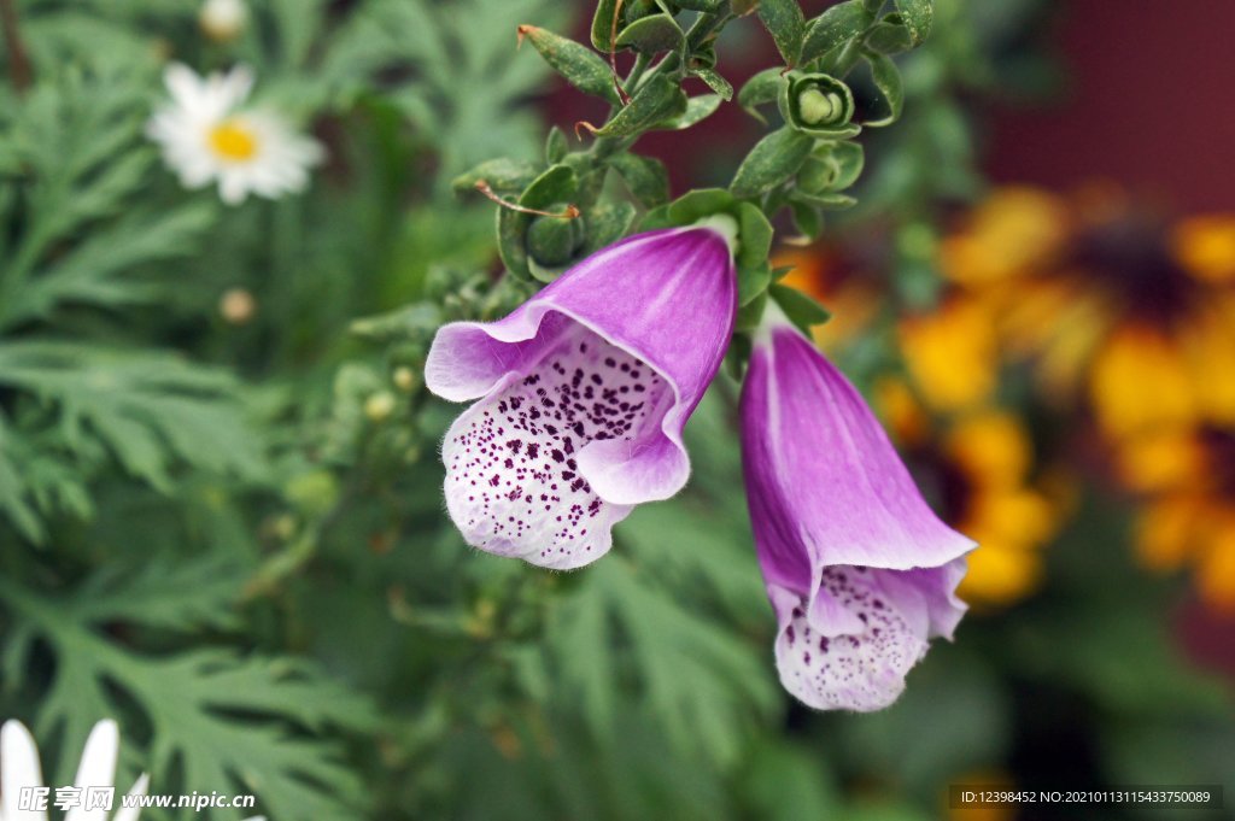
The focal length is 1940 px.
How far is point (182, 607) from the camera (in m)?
0.314
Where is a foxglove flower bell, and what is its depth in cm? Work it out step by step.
Pixel: (837, 531)
Edge pixels: (774, 309), (885, 705)
Size in the image = √((885 - 774)² + (705 - 309)²) = 411 px
True size ≈ 5.4 cm
Distance from the camera = focal length · true size / size in the image = 1940 · 5.4 / 411 = 25.5 cm
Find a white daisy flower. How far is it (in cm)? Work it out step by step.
Pixel: (228, 138)
Edge pixels: (169, 104), (308, 183)
Size in the image = √((308 - 169)² + (183 - 104)²) = 160 px
True size ≈ 3.1 cm
Distance from the camera = focal length · true size / size in the image = 1940 · 3.1 / 160 = 37.6 cm
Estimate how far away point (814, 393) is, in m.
0.261
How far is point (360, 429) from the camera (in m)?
0.287
